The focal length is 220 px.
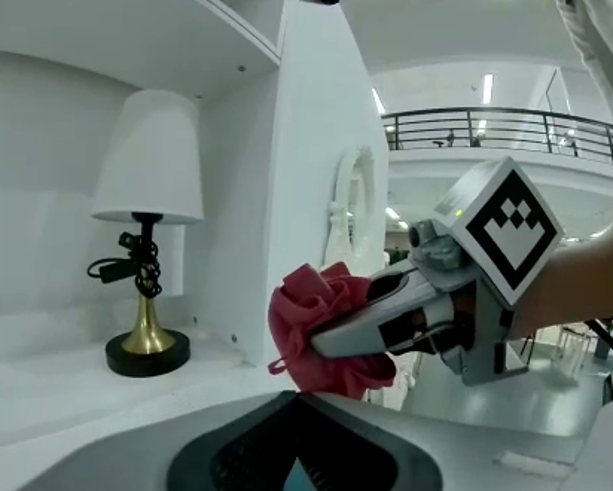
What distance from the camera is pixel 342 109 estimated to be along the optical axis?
1.146 m

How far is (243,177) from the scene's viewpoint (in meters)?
0.358

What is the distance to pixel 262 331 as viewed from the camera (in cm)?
32.5

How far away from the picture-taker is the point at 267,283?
330 mm

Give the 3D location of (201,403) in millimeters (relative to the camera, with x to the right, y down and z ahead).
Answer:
(-125, 186, 208)

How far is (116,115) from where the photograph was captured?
31.5 centimetres

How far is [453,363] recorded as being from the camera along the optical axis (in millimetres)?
140

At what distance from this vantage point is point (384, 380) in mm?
158

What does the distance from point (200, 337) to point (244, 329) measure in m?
0.116

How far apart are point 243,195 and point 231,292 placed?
0.163m

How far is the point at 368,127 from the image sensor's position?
1.537m

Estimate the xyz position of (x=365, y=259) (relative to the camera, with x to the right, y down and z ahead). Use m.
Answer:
(0.379, 0.086, 1.434)

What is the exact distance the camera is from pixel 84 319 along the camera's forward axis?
0.871 feet

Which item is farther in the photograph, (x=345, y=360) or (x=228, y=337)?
(x=228, y=337)

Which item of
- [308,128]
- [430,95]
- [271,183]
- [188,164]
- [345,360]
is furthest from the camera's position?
[430,95]

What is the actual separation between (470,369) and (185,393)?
30.9 cm

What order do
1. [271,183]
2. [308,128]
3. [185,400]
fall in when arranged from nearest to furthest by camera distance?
[185,400], [271,183], [308,128]

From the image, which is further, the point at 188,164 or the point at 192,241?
the point at 192,241

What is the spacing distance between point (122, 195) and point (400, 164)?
13.929 ft

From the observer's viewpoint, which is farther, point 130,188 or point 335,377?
point 130,188

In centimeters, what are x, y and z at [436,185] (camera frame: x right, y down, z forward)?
(224.9, -109.8, 368.1)

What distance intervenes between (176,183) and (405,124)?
4.834 m

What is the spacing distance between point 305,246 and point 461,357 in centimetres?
80.4
